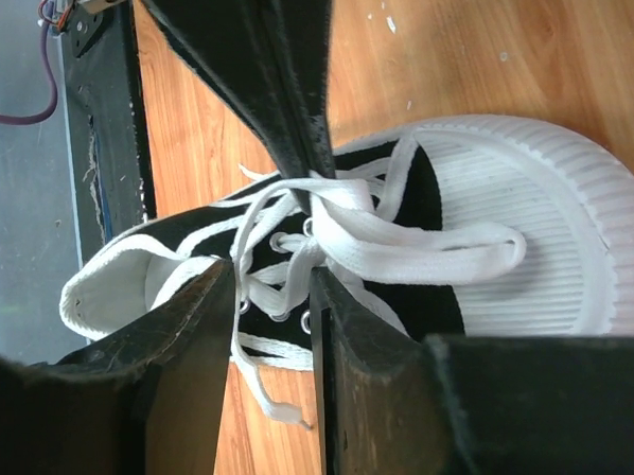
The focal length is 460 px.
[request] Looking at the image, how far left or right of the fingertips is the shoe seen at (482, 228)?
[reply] right: 2.3 inches
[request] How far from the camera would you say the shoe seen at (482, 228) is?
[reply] approx. 4.8 inches
